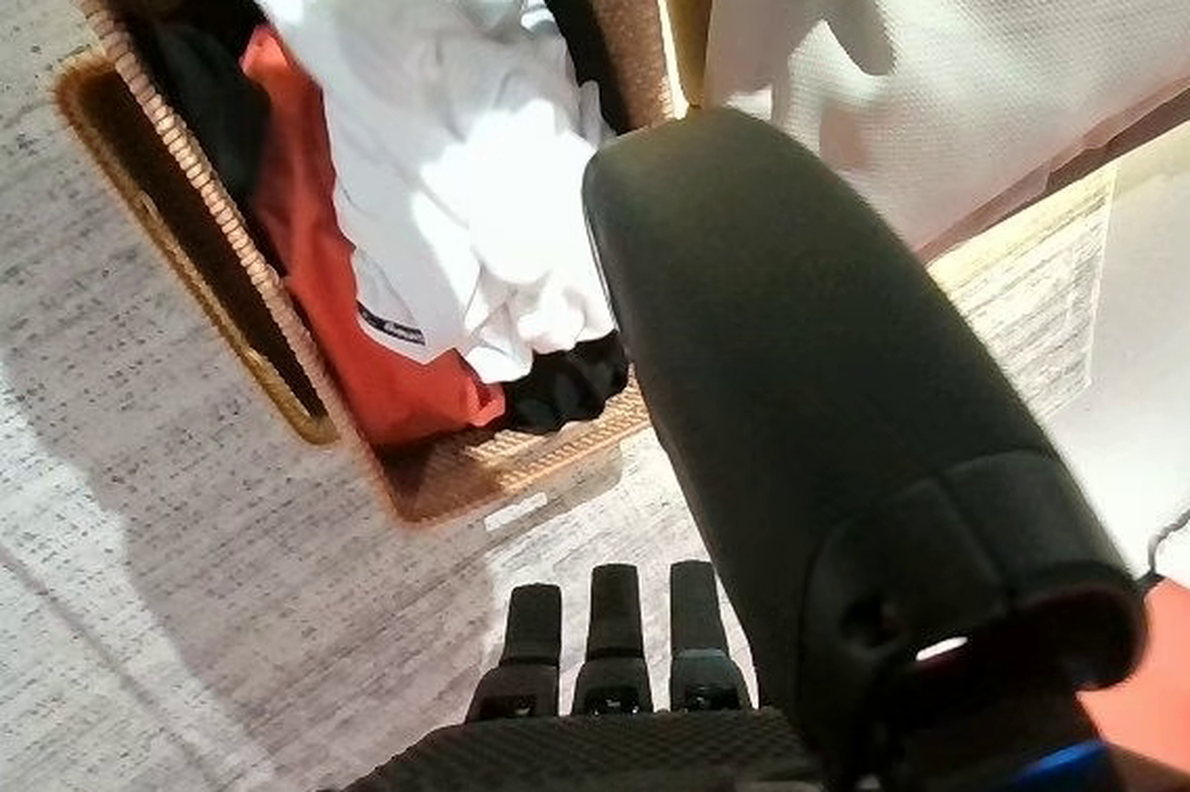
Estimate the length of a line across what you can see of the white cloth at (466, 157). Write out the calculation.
Physical size ~ 19.4 cm
Opposite edges: (336, 201), (598, 114)
Apparent size = sqrt((598 - 336)**2 + (201 - 114)**2) = 276 px
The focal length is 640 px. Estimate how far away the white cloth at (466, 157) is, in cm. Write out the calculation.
Distance from the camera = focal length * physical size / apparent size = 640 * 19.4 / 276 = 45.0 cm
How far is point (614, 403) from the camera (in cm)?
63.1
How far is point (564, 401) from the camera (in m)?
0.596
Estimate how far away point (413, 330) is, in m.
0.477
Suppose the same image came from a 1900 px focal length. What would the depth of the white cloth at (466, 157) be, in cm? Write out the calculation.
Distance from the camera = focal length * physical size / apparent size = 1900 * 19.4 / 276 = 133.6 cm
